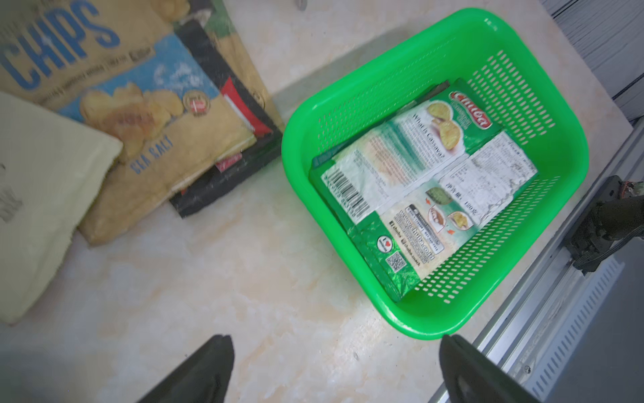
Is it false that the green basket located at (473,48) sits right of the photo's centre?
Answer: No.
Starting from the centre of the picture, which direction leads toward the tan chips bag located at (95,59), left or right?
Answer: Left.
